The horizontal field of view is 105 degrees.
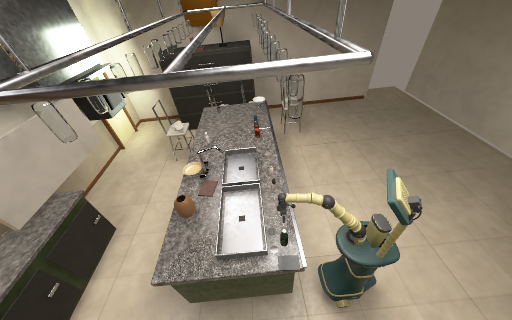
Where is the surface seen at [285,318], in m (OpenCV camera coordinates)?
(0.323, 1.735, 2.153)

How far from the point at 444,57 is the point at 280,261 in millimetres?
6261

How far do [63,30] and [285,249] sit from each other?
15.253ft

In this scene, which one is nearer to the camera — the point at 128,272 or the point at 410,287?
the point at 410,287

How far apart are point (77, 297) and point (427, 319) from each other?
395.7 cm

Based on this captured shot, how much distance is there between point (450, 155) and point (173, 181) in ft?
17.821

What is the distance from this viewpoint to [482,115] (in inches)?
160.70

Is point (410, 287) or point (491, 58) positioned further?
point (491, 58)

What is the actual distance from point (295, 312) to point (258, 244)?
1053 mm

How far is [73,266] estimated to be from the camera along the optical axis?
7.761 ft

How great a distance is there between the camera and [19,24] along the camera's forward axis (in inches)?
100.39

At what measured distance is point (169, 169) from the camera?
13.742 ft

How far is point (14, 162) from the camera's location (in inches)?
84.96

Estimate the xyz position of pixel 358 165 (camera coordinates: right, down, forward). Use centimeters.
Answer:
(198.8, 10.7, 381.2)

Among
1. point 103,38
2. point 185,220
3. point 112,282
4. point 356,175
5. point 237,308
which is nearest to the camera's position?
point 185,220

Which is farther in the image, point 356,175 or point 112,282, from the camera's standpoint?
point 356,175

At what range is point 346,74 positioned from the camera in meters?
5.482

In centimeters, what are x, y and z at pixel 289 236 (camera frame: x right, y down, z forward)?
(31.9, 72.9, 187.3)

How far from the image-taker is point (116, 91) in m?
0.601

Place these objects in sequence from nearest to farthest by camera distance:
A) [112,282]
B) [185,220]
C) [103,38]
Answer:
[185,220] → [112,282] → [103,38]

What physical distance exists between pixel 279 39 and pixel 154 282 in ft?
17.360

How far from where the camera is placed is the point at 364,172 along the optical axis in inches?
144.22

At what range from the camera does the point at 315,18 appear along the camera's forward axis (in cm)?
459.3
